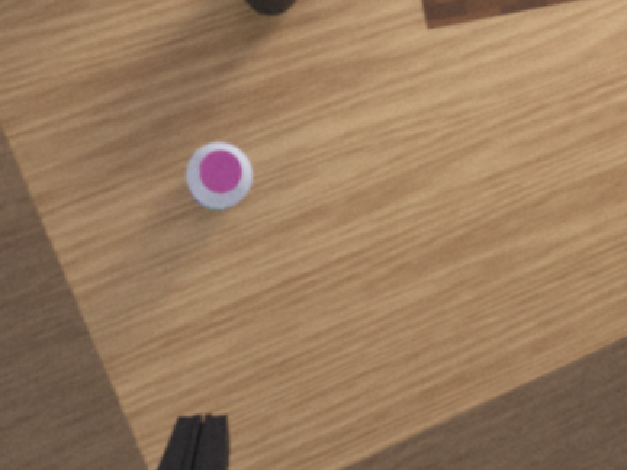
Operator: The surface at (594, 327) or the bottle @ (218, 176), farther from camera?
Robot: the surface at (594, 327)
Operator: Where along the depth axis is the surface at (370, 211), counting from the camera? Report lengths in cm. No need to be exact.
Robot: 53 centimeters
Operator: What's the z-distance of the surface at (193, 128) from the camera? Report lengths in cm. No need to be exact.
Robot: 49 centimeters
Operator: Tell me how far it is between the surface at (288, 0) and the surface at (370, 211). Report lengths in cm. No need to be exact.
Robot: 20 centimeters
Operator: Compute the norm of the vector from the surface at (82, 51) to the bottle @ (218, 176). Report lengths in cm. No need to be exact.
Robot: 20 centimeters
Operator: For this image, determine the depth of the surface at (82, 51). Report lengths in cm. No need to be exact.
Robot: 47 centimeters
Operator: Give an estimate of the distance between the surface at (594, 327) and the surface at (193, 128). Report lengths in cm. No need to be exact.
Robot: 44 centimeters
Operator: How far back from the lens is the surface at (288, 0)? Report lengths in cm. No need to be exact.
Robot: 46 centimeters
